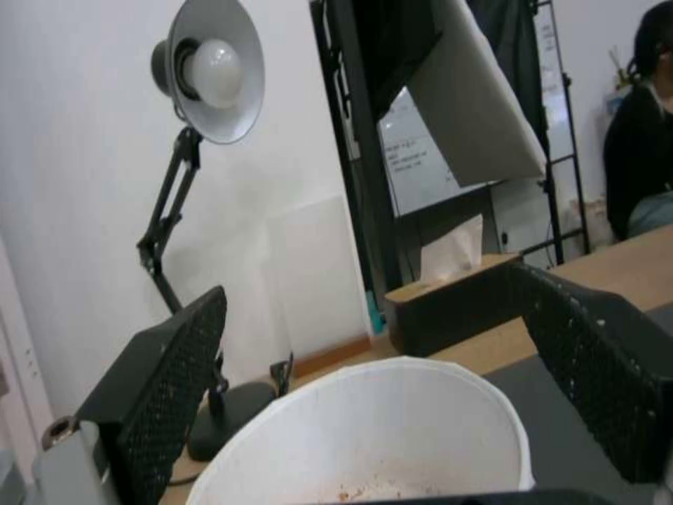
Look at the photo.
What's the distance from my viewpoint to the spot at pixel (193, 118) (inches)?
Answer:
About 16.5 in from the camera.
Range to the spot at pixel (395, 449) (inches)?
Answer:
Approximately 13.3 in.
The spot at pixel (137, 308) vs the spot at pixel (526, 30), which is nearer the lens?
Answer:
The spot at pixel (137, 308), by the look of it.
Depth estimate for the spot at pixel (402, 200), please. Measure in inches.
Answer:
I'd estimate 86.4 in.
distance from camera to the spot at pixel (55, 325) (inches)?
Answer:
26.1 in.
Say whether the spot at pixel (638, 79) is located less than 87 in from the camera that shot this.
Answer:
yes
